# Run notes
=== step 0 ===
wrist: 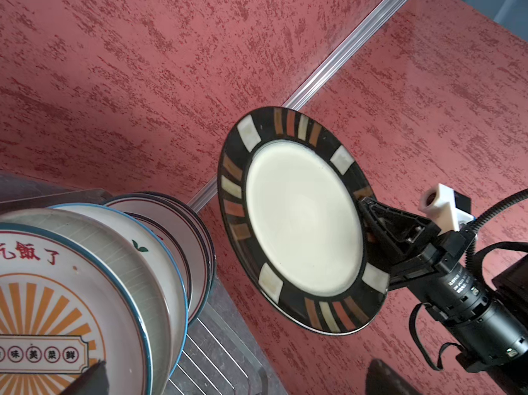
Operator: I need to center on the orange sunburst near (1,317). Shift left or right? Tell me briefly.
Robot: Left, as far as I can tell.
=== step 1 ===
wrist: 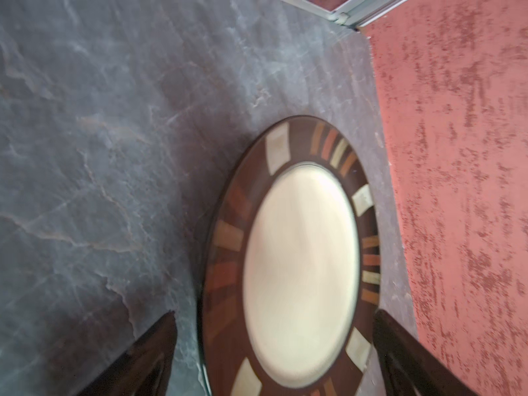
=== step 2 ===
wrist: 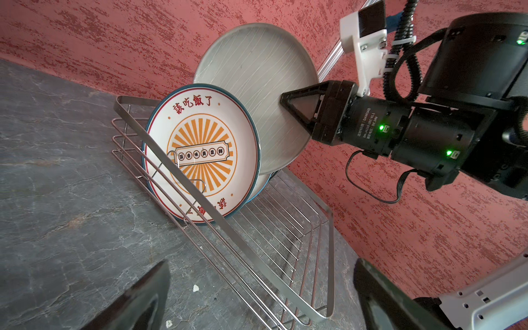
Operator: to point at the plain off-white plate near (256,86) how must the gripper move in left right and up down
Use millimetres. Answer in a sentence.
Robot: Jog 4 mm to the left and 59 mm up.
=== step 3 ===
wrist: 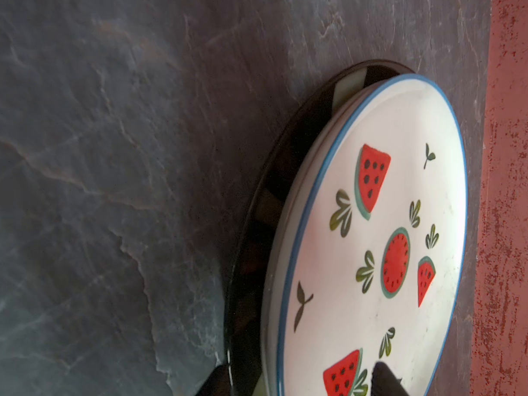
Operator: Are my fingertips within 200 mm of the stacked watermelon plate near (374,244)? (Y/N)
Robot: Y.
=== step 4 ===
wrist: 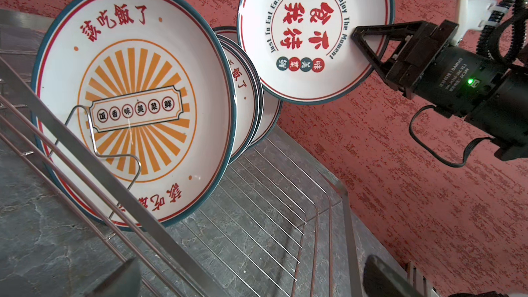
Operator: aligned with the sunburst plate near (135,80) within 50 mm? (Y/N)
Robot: N.
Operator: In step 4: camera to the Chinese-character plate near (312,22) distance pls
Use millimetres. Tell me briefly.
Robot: About 308 mm from the camera.
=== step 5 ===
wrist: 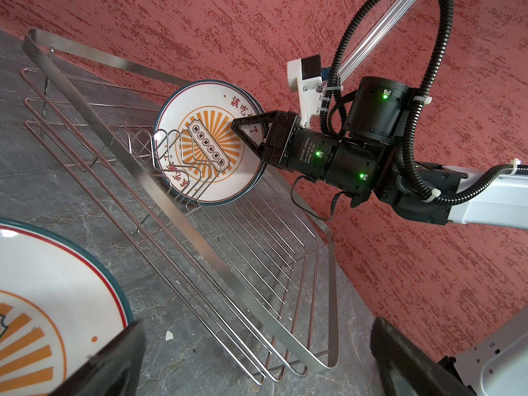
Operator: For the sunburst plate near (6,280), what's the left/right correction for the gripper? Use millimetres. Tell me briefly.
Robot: Estimate: 174 mm to the left.
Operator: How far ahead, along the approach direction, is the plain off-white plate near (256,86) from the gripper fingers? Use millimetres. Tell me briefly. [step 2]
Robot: 247 mm from the fingertips.
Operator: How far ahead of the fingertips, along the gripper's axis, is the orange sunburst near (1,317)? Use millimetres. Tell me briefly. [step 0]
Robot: 90 mm from the fingertips.
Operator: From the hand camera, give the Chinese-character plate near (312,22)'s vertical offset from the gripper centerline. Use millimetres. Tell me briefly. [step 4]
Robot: 86 mm up in the tool frame.
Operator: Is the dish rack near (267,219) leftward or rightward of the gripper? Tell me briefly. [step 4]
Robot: Right, no doubt.
